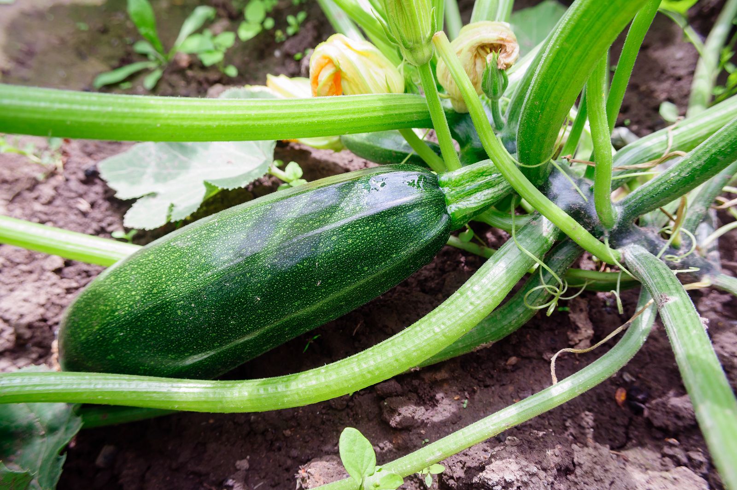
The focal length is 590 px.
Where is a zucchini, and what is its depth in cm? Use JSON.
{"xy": [269, 271], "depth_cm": 32.7}
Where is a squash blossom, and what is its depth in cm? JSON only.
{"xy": [352, 68], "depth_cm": 36.3}
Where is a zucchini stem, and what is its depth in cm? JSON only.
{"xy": [510, 162], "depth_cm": 30.8}
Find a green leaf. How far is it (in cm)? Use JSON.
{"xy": [181, 176], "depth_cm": 42.6}
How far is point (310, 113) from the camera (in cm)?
31.0
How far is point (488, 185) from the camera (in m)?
0.337
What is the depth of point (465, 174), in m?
0.342
